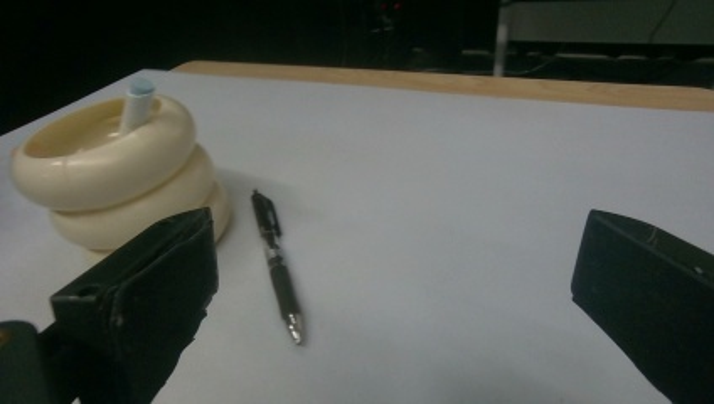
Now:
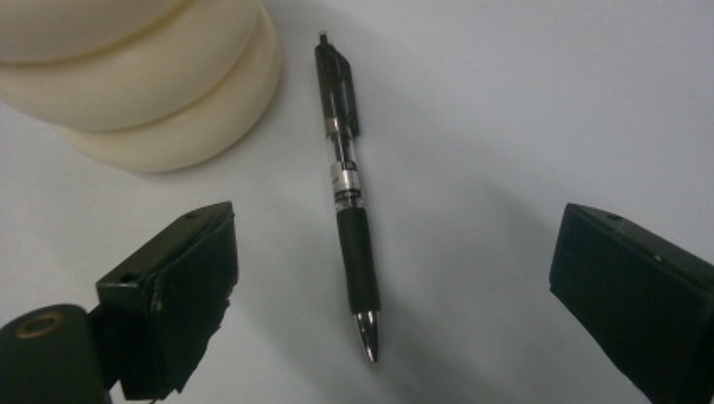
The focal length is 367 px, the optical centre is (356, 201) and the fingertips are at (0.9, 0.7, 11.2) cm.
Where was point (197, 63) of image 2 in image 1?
[181, 201]
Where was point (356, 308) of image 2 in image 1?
[284, 315]
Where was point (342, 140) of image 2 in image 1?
[269, 236]
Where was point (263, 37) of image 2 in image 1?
[218, 194]
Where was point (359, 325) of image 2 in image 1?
[288, 324]
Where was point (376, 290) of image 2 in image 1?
[298, 306]
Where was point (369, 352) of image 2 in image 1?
[296, 336]
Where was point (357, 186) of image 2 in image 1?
[281, 256]
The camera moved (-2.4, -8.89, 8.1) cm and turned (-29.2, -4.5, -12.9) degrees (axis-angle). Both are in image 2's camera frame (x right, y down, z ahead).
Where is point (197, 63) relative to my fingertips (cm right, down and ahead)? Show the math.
Match in image 1: (181, 201)
Lens distortion: small
With the camera's turn undone = (181, 201) rotated by (29.2, 4.5, 12.9) degrees = (217, -43)
Disparity in y = -43 - 63 = -106 px
Pixels from centre = -43 - 201 = -244 px
Depth = (focal length * move down - pixels from centre * move ahead) / disparity = (367 * (-8.89) - (-244) * 8.1) / (-106) = (-3262.63 - (-1976.4)) / (-106) = -1286.23 / (-106) = 12.1 cm
Right of the camera = (x - centre x) * depth / focal length = (197 - 356) * 12.1 / 367 = -5.2 cm
Down from the camera = (y - centre y) * depth / focal length = (63 - 201) * 12.1 / 367 = -4.5 cm
From the fingertips = (right, down, depth) - fingertips = (-5.2, -4.5, 12.1) - (0.9, 0.7, 11.2) = (-6.1, -5.2, 0.9) cm
Between the fingers? no
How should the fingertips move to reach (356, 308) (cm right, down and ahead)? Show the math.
Match in image 1: (284, 315)
Lens distortion: small
With the camera's turn undone = (284, 315) rotated by (29.2, 4.5, 12.9) degrees = (313, 109)
Disparity in y = 109 - 308 = -199 px
Pixels from centre = 109 - 201 = -92 px
Depth = (focal length * move down - pixels from centre * move ahead) / disparity = (367 * (-8.89) - (-92) * 8.1) / (-199) = (-3262.63 - (-745.2)) / (-199) = -2517.43 / (-199) = 12.7 cm
Right of the camera = (x - centre x) * depth / focal length = (356 - 356) * 12.7 / 367 = 0.0 cm
Down from the camera = (y - centre y) * depth / focal length = (308 - 201) * 12.7 / 367 = 3.7 cm
From the fingertips = (right, down, depth) - fingertips = (0.0, 3.7, 12.7) - (0.9, 0.7, 11.2) = (-0.9, 3.0, 1.5) cm
Between the fingers? no
